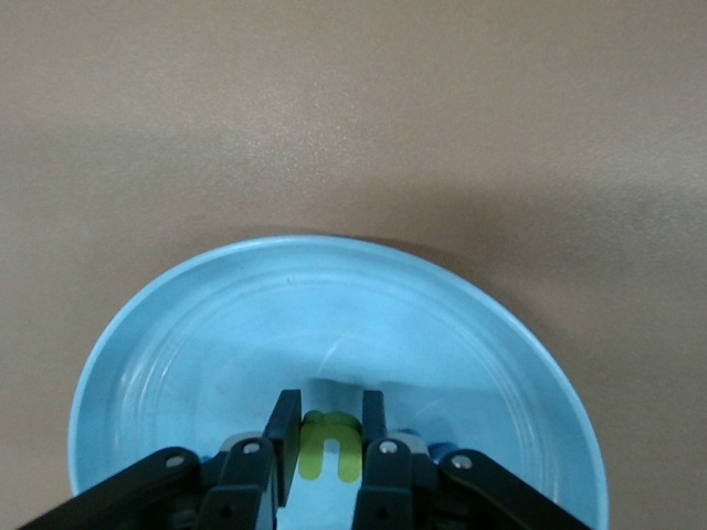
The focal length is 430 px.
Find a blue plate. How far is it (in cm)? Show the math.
Location: (329, 317)
Opposite edges: (89, 357), (573, 390)
Apparent span = sqrt((573 - 89)**2 + (390 - 357)**2) = 485 px
True span ~ 16.9 cm
Distance from the camera = focal length * true span / apparent span = 430 * 16.9 / 485 = 15.0 cm
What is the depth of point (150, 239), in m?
0.175
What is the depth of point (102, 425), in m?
0.173
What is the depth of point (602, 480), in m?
0.139
